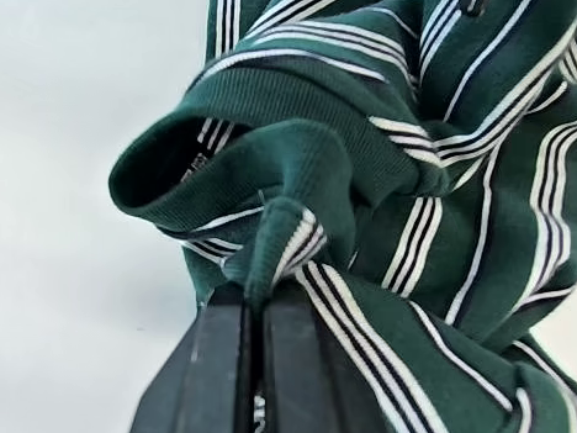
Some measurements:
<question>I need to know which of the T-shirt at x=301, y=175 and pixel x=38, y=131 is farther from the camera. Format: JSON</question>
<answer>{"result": "pixel x=38, y=131"}</answer>
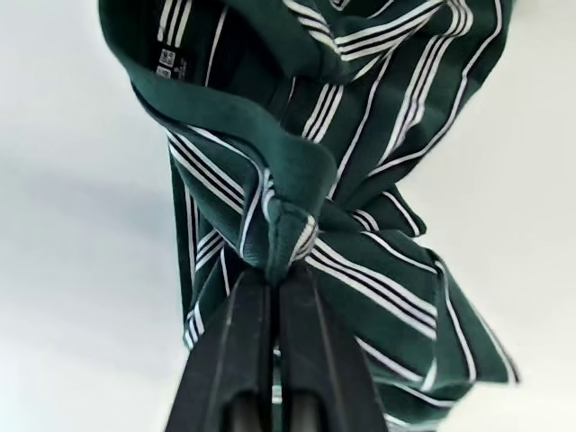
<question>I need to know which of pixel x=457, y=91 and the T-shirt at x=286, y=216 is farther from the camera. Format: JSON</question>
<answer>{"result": "pixel x=457, y=91"}</answer>
